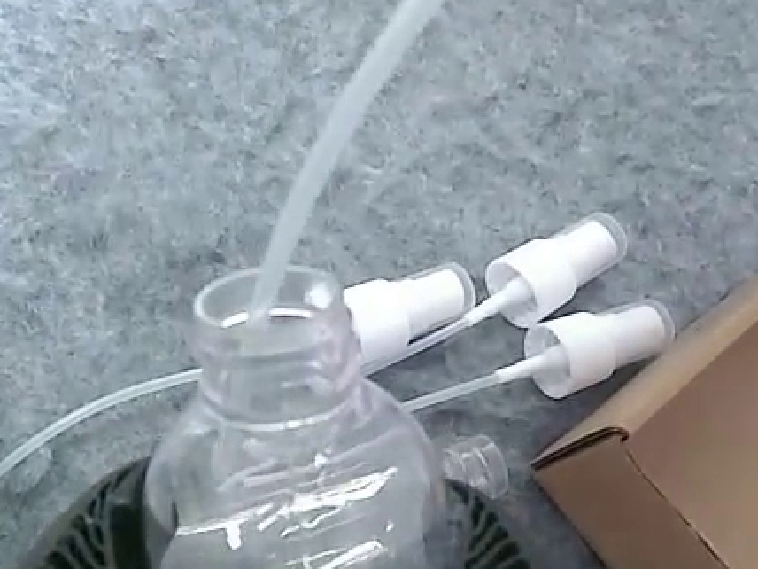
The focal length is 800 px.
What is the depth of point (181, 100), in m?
0.26
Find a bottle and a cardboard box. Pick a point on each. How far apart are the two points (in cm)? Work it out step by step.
Bottle: pixel (294, 483), depth ~ 12.9 cm
Cardboard box: pixel (725, 481), depth ~ 26.9 cm
Offset across the image ~ 13.9 cm
Depth offset = 26.9 - 12.9 = 14.0 cm
Total distance = sqrt(offset across the image**2 + depth offset**2) = sqrt(13.9**2 + 14.0**2) = 19.7 cm
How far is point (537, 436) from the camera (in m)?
0.25
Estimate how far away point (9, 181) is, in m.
0.24
